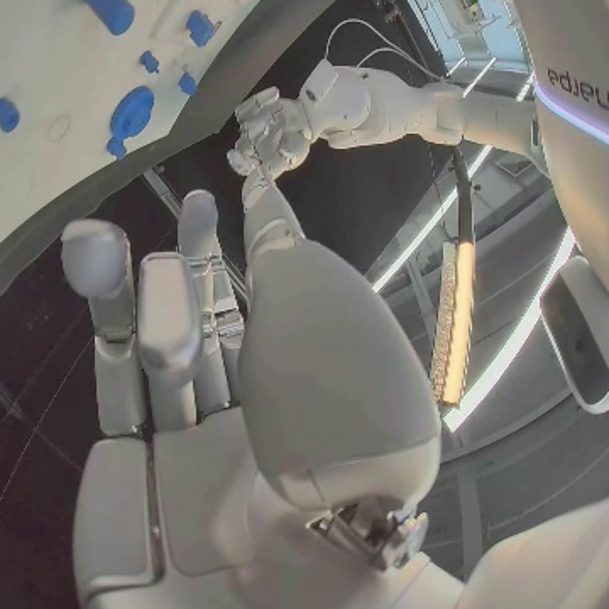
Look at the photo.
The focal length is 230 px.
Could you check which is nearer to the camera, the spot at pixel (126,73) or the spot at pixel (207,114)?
spot at pixel (126,73)

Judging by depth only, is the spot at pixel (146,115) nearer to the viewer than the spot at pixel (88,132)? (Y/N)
N.

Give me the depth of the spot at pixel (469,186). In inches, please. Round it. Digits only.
23

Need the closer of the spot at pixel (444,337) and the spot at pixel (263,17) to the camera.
spot at pixel (263,17)

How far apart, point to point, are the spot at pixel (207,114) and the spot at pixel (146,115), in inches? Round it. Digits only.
13

